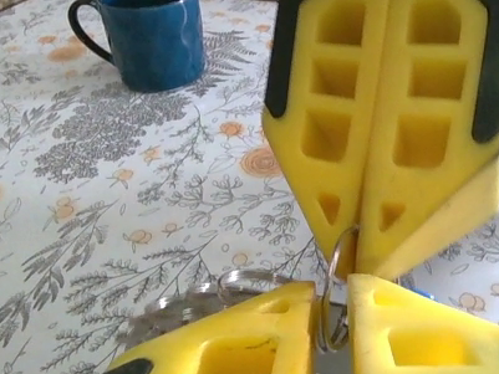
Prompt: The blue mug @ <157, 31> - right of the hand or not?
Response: Nope.

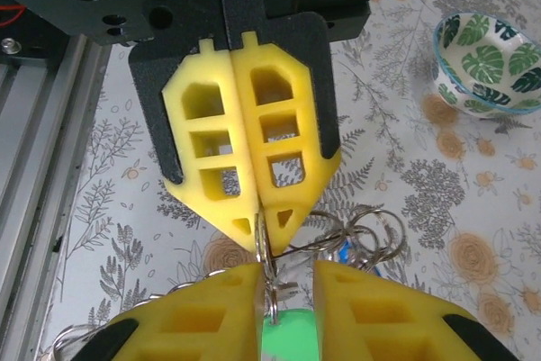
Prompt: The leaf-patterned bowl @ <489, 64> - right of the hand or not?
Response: Yep.

